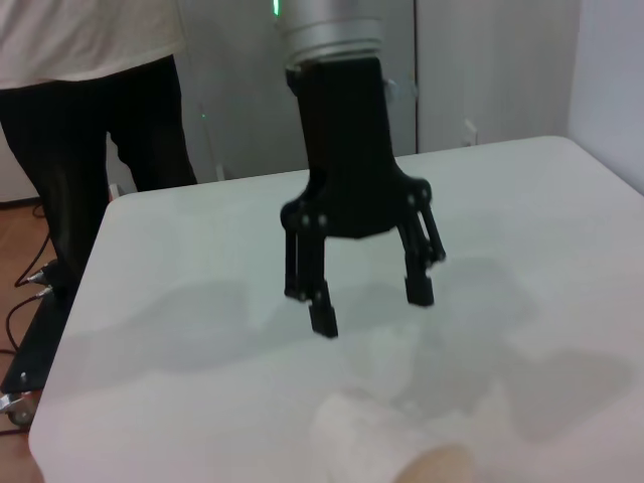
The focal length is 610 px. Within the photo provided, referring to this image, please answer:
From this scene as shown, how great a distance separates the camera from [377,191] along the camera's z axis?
1.167ft

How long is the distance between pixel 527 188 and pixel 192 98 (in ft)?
4.62

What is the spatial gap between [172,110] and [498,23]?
0.71m

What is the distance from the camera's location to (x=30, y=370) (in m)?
1.40

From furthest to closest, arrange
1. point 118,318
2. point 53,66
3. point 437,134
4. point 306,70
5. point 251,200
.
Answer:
point 437,134 > point 53,66 > point 251,200 > point 118,318 > point 306,70

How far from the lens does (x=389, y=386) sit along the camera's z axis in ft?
1.54

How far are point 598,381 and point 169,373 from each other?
33.3 cm

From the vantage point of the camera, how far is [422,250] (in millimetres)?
401

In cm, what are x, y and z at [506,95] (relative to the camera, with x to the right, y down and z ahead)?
(36.4, -30.3, 125.6)

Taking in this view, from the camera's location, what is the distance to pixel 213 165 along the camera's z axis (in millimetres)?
2031

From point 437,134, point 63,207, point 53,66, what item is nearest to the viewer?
point 53,66

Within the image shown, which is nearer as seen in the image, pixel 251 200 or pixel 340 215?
pixel 340 215

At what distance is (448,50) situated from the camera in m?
1.58

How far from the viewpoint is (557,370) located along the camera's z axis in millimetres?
474

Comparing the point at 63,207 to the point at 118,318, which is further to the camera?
the point at 63,207

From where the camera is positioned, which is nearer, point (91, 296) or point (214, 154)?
point (91, 296)

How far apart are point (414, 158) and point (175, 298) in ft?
1.24

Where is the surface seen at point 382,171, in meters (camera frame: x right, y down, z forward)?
(0.031, -0.042, 0.353)

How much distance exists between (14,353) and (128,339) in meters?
1.28

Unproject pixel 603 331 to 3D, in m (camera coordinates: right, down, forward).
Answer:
(0.227, 0.073, 0.508)

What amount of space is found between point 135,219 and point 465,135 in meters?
1.04

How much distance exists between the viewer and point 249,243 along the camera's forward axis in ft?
2.15

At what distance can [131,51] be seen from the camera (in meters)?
1.11
